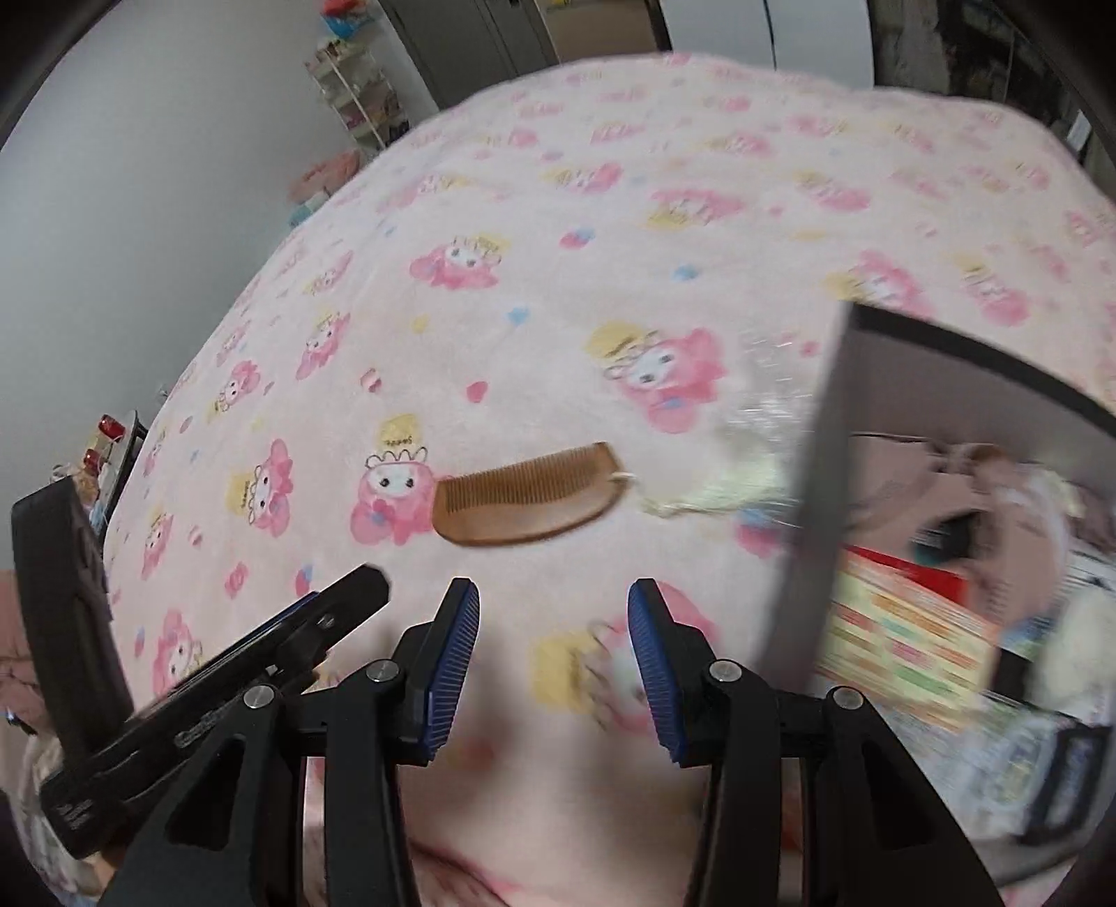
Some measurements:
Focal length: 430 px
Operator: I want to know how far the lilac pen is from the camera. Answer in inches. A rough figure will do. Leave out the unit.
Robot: Can't see any lilac pen
Operator: Give the pixel coordinates of the colourful card pack.
Robot: column 907, row 628
